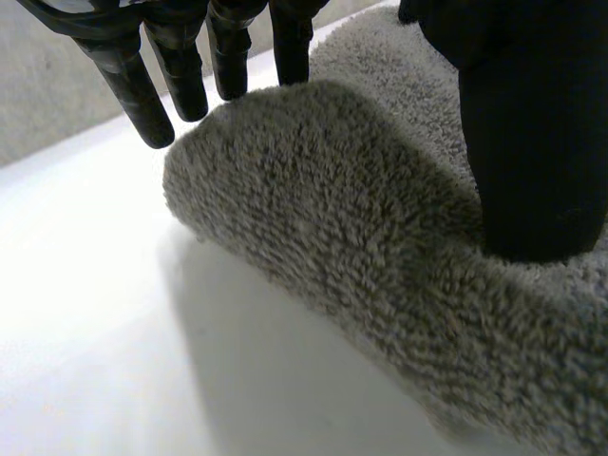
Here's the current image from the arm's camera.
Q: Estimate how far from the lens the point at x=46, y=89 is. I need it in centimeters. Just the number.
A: 54.5
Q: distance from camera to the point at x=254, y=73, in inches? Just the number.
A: 23.3
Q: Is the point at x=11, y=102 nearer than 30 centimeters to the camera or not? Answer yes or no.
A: no
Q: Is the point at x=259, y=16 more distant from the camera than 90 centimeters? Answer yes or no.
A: no
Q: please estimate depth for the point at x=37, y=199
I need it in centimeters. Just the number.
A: 45.6
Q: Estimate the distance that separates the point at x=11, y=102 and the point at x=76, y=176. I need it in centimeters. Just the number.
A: 17.9
